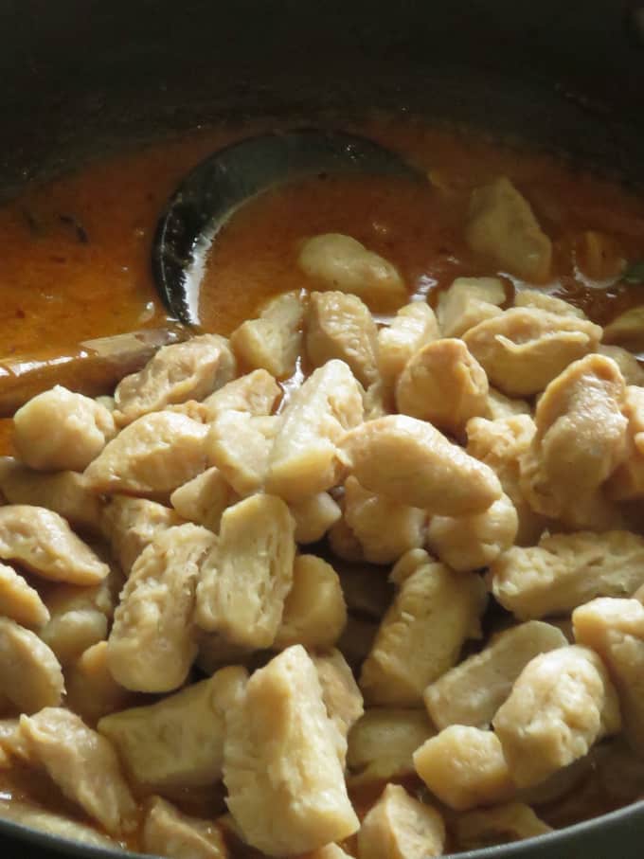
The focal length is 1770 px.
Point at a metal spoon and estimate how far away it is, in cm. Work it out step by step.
Location: (240, 187)
Edges: (152, 258), (353, 134)
Apparent span = √((353 - 152)² + (258 - 134)²) = 236 px
Real span ≈ 7.3 cm
Distance = focal length × real span / apparent span = 1770 × 7.3 / 236 = 54.8 cm
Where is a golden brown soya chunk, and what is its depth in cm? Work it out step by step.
Location: (159, 613)
Edges: (136, 690), (184, 526)
Apparent span = √((184 - 136)² + (690 - 526)²) = 171 px
Real span ≈ 3.8 cm
Distance = focal length × real span / apparent span = 1770 × 3.8 / 171 = 39.3 cm
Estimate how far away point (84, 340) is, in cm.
50.9
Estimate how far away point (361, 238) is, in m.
0.552
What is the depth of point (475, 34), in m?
0.562
